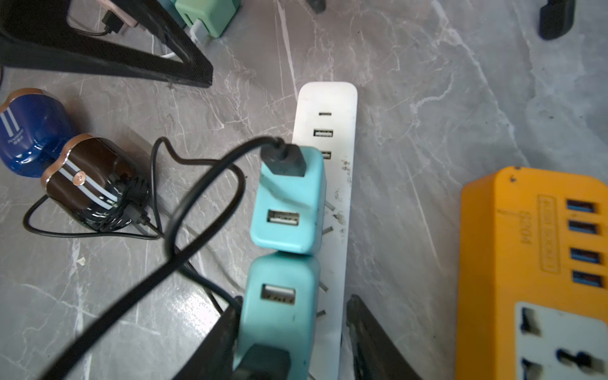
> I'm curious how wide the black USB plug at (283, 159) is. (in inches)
0.6 inches.
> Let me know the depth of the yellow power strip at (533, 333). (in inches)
3.7 inches.
